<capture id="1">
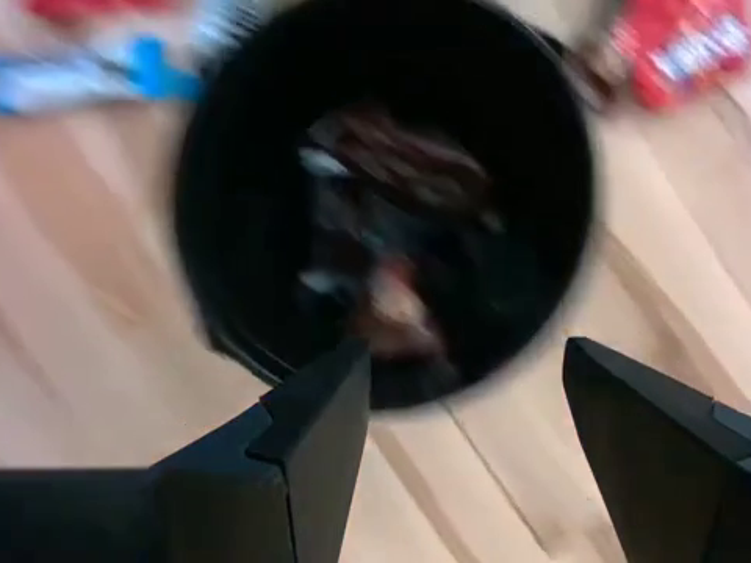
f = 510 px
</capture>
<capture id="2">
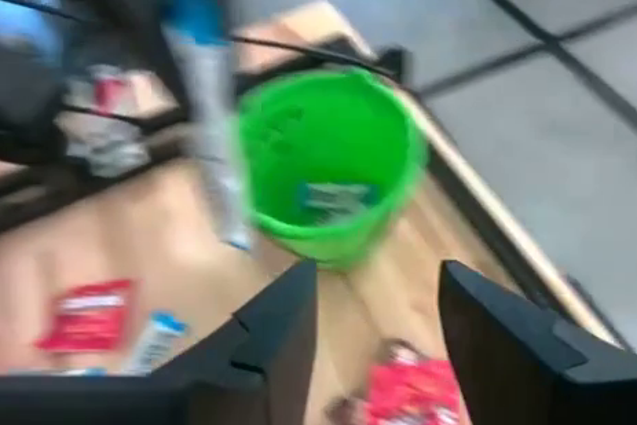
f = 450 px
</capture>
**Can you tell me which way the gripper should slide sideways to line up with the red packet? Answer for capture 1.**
right

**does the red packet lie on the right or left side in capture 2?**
left

